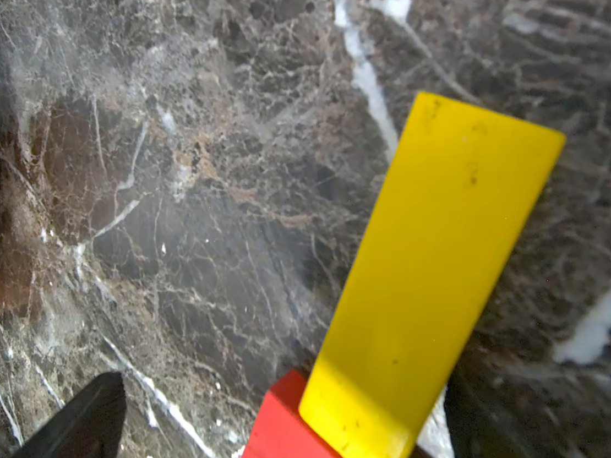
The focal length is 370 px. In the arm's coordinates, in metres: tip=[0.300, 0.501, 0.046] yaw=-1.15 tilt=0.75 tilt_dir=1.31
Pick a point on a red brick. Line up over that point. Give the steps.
Red brick: pixel (284, 454)
Spot straight below the gripper: (308, 367)
Offset right in the image ≈ -0.008 m
Offset up in the image ≈ -0.028 m
Image right, in the arm's axes = (cos(yaw), sin(yaw)) = (cos(-1.15), sin(-1.15)) = (0.408, -0.913)
Image up, in the arm's axes = (-sin(yaw), cos(yaw)) = (0.913, 0.408)
Move = offset right × image right + offset up × image up = -0.008 × (0.408, -0.913) + (-0.028) × (0.913, 0.408) = (-0.029, -0.004) m
New position = tip + move = (0.300, 0.501) + (-0.029, -0.004) = (0.271, 0.497) m
Length of the move = √((-0.029)² + (-0.004)²) = 0.029 m
Lined up before the move (within 0.02 m)? 0.029 ≥ 0.02, so no
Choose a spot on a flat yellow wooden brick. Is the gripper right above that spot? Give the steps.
Flat yellow wooden brick: pixel (438, 271)
Spot straight below the gripper: (308, 367)
Offset right in the image ≈ 0.035 m
Offset up in the image ≈ 0.030 m
Image right, in the arm's axes = (cos(yaw), sin(yaw)) = (cos(-1.15), sin(-1.15)) = (0.408, -0.913)
Image up, in the arm's axes = (-sin(yaw), cos(yaw)) = (0.913, 0.408)
Move = offset right × image right + offset up × image up = 0.035 × (0.408, -0.913) + 0.030 × (0.913, 0.408) = (0.042, -0.020) m
New position = tip + move = (0.300, 0.501) + (0.042, -0.020) = (0.342, 0.481) m
Length of the move = √(0.042² + (-0.020)²) = 0.047 m
Lined up (within 0.02 m)? 0.047 ≥ 0.02, so no
